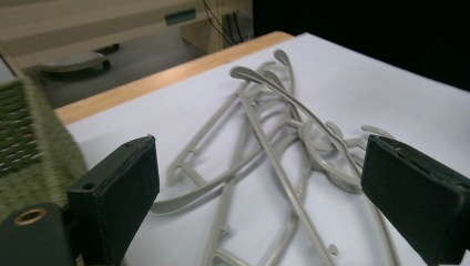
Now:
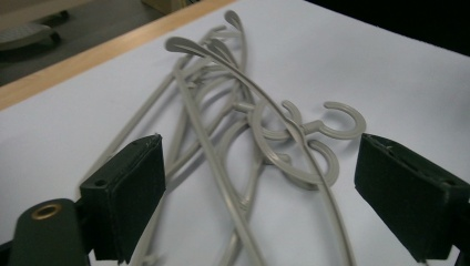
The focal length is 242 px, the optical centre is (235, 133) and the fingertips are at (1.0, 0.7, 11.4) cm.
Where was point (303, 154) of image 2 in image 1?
[346, 162]
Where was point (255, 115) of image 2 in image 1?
[305, 130]
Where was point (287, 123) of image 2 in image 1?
[332, 138]
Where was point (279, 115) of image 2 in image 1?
[325, 132]
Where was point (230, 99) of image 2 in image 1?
[283, 117]
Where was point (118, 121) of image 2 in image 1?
[190, 128]
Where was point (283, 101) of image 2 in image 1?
[327, 122]
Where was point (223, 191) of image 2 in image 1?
[283, 183]
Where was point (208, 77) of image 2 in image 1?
[263, 99]
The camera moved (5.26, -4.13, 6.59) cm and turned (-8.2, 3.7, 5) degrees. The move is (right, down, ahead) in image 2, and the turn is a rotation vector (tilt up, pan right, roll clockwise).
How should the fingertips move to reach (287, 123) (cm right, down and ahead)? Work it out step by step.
Match in image 1: (332, 138)
Lens distortion: small
With the camera's turn undone = (332, 138) rotated by (8.2, -3.7, -5) degrees = (314, 96)
Parallax in x = 314 - 287 = 27 px
Pixels from centre = 314 - 235 = 79 px
Depth = (focal length * move right - pixels from centre * move ahead) / parallax = (242 * 5.26 - 79 * 6.59) / 27 = (1272.92 - 520.61) / 27 = 752.31 / 27 = 27.9 cm
Right of the camera = (x - centre x) * depth / focal length = (287 - 235) * 27.9 / 242 = 6.0 cm
Down from the camera = (y - centre y) * depth / focal length = (123 - 133) * 27.9 / 242 = -1.2 cm
From the fingertips = (right, down, depth) - fingertips = (6.0, -1.2, 27.9) - (1.0, 0.7, 11.4) = (5.0, -1.9, 16.5) cm
Between the fingers? no
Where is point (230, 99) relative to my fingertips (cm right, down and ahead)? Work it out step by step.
Match in image 1: (283, 117)
Lens distortion: small
With the camera's turn undone = (283, 117) rotated by (8.2, -3.7, -5) degrees = (265, 79)
Parallax in x = 265 - 230 = 35 px
Pixels from centre = 265 - 235 = 30 px
Depth = (focal length * move right - pixels from centre * move ahead) / parallax = (242 * 5.26 - 30 * 6.59) / 35 = (1272.92 - 197.7) / 35 = 1075.22 / 35 = 30.7 cm
Right of the camera = (x - centre x) * depth / focal length = (230 - 235) * 30.7 / 242 = -0.6 cm
Down from the camera = (y - centre y) * depth / focal length = (99 - 133) * 30.7 / 242 = -4.3 cm
From the fingertips = (right, down, depth) - fingertips = (-0.6, -4.3, 30.7) - (1.0, 0.7, 11.4) = (-1.6, -5.0, 19.3) cm
Between the fingers? no
